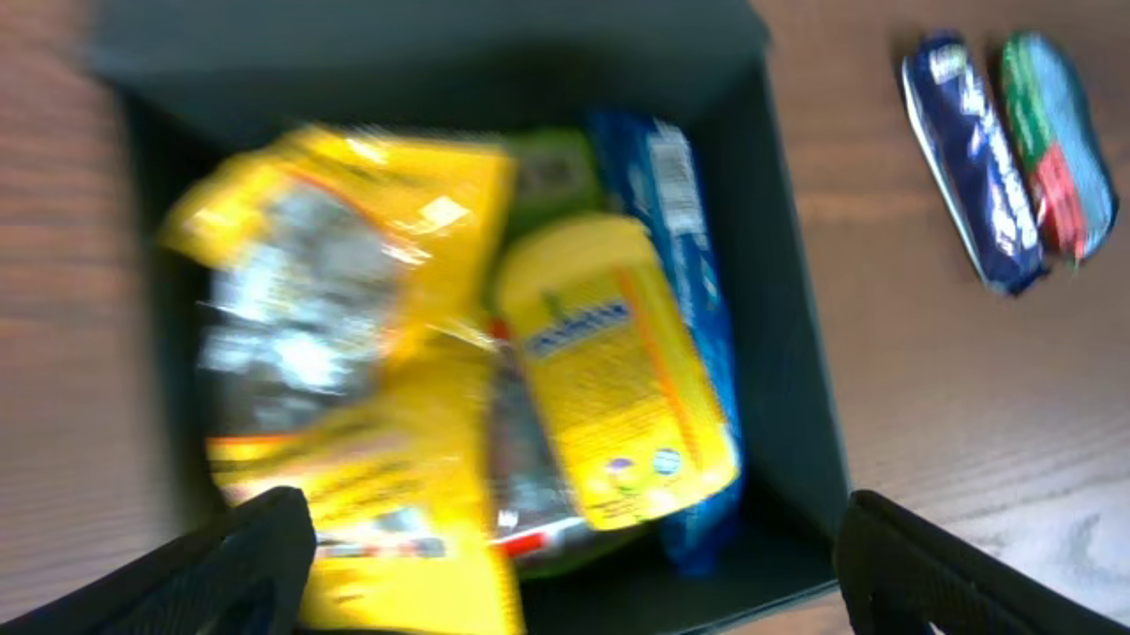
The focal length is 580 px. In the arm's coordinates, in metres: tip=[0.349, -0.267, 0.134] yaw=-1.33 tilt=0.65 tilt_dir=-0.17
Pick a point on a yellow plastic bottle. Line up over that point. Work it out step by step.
Yellow plastic bottle: at (622, 388)
Spot straight below the gripper: (497, 470)
Error right in the picture ≈ 0.034 m
Error up in the picture ≈ 0.022 m
Picture right, in the arm's axes = (cos(yaw), sin(yaw)) = (cos(-1.33), sin(-1.33)) = (0.238, -0.971)
Picture up, in the arm's axes = (-sin(yaw), cos(yaw)) = (0.971, 0.238)
Move = error right · picture right + error up · picture up = 0.034 · (0.238, -0.971) + 0.022 · (0.971, 0.238) = (0.029, -0.028) m
Goal = tip + move = (0.349, -0.267) + (0.029, -0.028) = (0.378, -0.295) m
Distance to move = √(0.029² + (-0.028)²) = 0.040 m
Already lined up (within 0.02 m)? 0.040 ≥ 0.02, so no
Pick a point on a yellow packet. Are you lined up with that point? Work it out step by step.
Yellow packet: at (385, 464)
Spot straight below the gripper: (497, 470)
Error right in the picture ≈ -0.029 m
Error up in the picture ≈ 0.002 m
Picture right, in the arm's axes = (cos(yaw), sin(yaw)) = (cos(-1.33), sin(-1.33)) = (0.238, -0.971)
Picture up, in the arm's axes = (-sin(yaw), cos(yaw)) = (0.971, 0.238)
Move = error right · picture right + error up · picture up = -0.029 · (0.238, -0.971) + 0.002 · (0.971, 0.238) = (-0.005, 0.029) m
Goal = tip + move = (0.349, -0.267) + (-0.005, 0.029) = (0.344, -0.238) m
Distance to move = √((-0.005)² + 0.029²) = 0.029 m
Lined up (within 0.02 m)? 0.029 ≥ 0.02, so no
